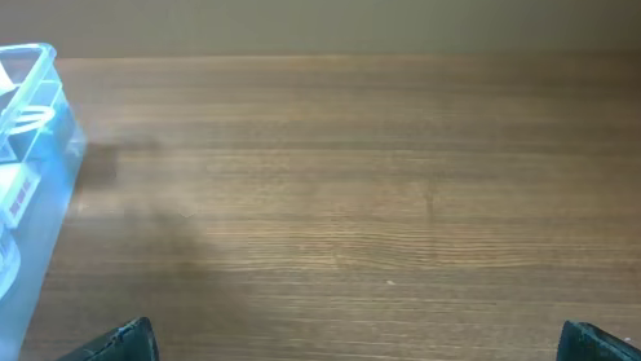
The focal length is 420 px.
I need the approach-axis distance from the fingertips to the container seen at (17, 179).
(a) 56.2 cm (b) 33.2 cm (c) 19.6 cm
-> (c)
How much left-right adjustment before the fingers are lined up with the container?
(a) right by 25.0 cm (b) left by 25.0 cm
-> (b)
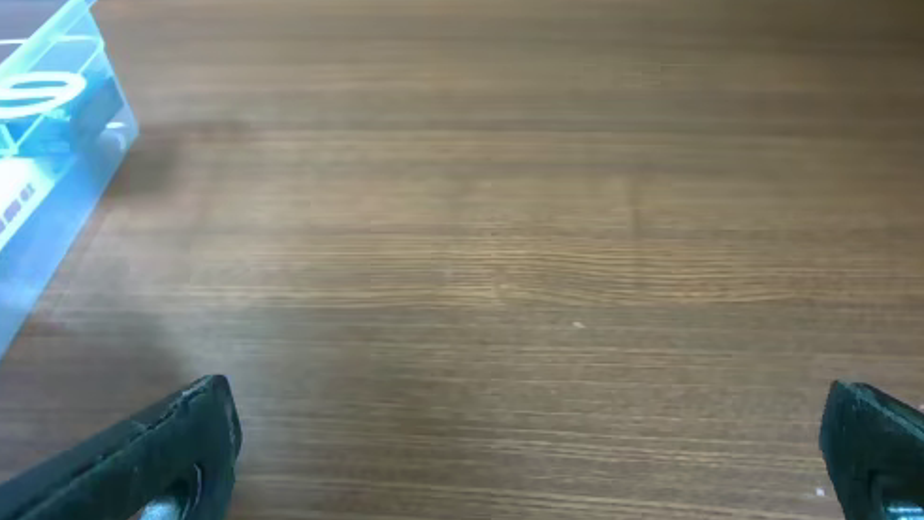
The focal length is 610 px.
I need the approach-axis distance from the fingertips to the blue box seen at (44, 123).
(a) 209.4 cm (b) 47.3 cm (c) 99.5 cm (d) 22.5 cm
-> (d)
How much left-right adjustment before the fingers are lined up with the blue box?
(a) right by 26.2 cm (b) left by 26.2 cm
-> (b)
